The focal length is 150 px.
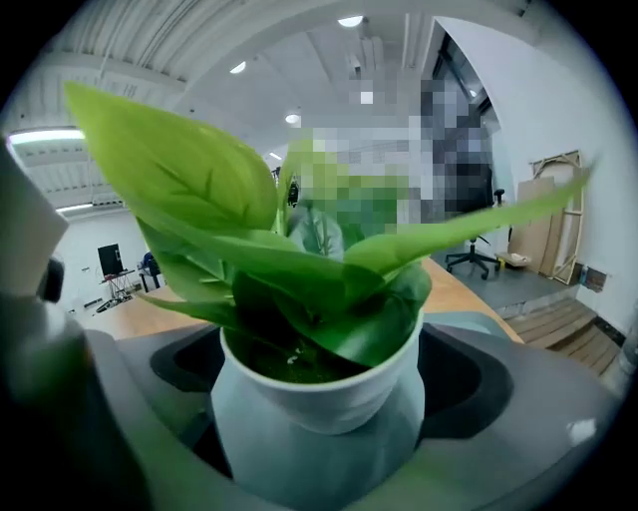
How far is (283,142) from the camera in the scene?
19.427 ft
